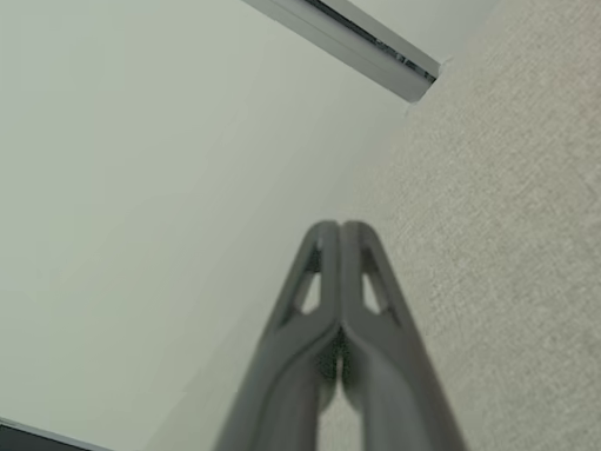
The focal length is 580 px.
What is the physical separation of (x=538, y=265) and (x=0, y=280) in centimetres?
95.0

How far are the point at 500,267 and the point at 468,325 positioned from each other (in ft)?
0.09

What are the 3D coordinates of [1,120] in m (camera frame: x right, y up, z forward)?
(-0.393, 0.139, 0.786)

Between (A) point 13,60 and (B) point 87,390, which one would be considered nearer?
(A) point 13,60

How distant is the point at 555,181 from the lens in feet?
0.78

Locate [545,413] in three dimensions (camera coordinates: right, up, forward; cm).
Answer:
(8.4, -6.5, 19.4)

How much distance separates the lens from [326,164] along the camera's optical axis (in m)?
0.81

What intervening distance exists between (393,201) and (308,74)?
394 mm

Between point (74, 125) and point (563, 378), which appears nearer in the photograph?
point (563, 378)

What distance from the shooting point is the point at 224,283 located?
956mm

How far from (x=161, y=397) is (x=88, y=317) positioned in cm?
24.5

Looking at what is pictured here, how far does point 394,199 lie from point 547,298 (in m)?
0.17

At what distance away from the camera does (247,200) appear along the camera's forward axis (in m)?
0.85

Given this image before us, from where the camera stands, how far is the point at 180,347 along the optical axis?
3.499ft

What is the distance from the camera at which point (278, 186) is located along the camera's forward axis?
2.729 feet

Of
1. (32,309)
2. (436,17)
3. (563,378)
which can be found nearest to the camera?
(563,378)

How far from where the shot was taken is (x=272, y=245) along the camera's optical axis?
902mm

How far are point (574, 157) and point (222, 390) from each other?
0.37 metres

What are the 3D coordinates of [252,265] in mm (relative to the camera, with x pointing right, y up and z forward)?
(-76, -63, 930)

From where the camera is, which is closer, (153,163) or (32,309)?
(153,163)

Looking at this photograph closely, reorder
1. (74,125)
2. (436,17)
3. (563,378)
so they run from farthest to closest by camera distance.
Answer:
(74,125) → (436,17) → (563,378)

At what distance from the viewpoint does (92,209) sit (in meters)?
0.87

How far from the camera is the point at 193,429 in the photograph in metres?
0.55
